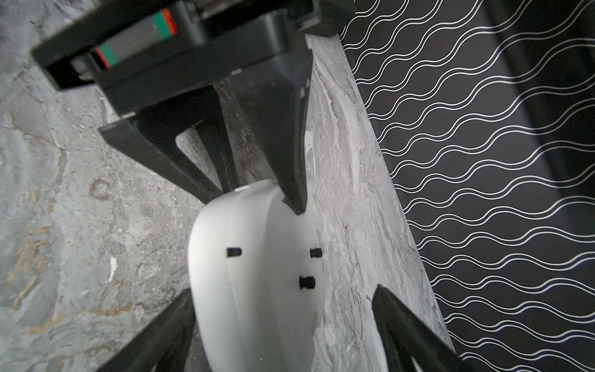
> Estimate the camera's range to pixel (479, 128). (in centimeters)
approx. 36.8 centimeters
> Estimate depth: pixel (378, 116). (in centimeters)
approx. 47.2 centimeters
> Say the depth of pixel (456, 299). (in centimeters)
approx. 45.3 centimeters
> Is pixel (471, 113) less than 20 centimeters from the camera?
no
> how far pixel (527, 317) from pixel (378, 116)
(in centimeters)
approx. 45.5 centimeters
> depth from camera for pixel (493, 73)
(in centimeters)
approx. 34.1 centimeters
